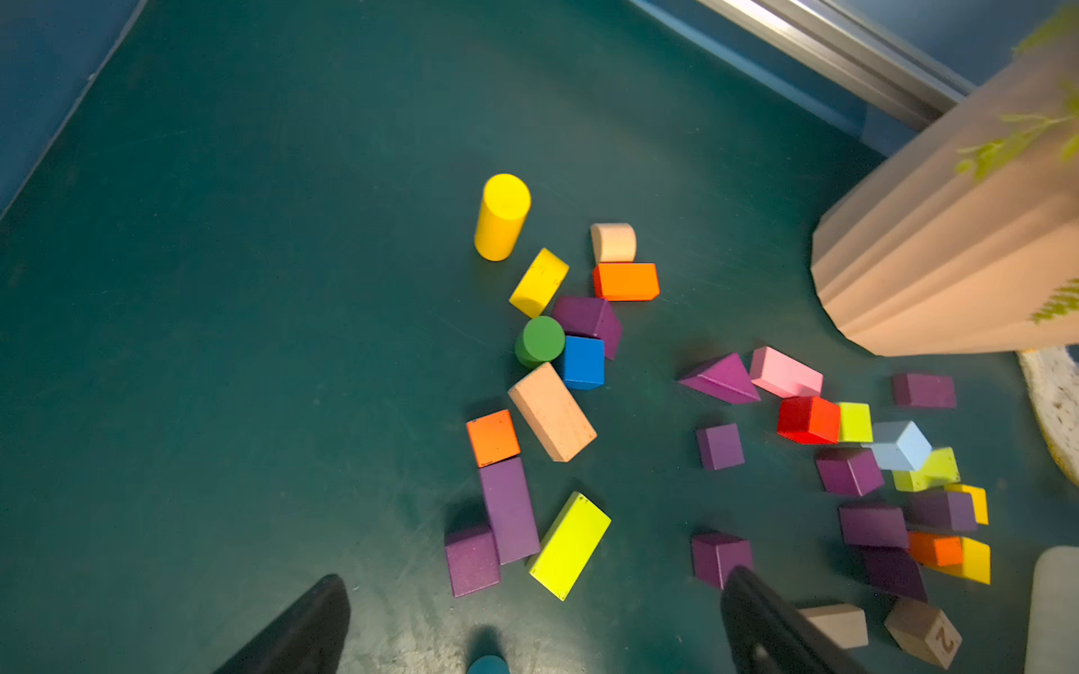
<question>For a 0.069 m opening, is the lime block located at 568,546 narrow enough? (Y/N)</question>
<answer>Y</answer>
<question>What would you say the width of the blue cube located at 584,361 is? Reply in plain English.</question>
<answer>My estimate is 0.030 m.</answer>
<question>distance the blue cube located at 584,361 and the lime block located at 568,546
Reply in plain English.</question>
<answer>I get 0.116 m.</answer>
<question>Which is closer to the camera if you compare the purple cube located at 471,560 and the blue cube located at 584,361? Reply in plain English.</question>
<answer>The purple cube is nearer.</answer>
<question>The green cylinder located at 539,340 and the purple cube located at 471,560: distance? Reply in plain English.</question>
<answer>Straight line: 0.134 m.</answer>
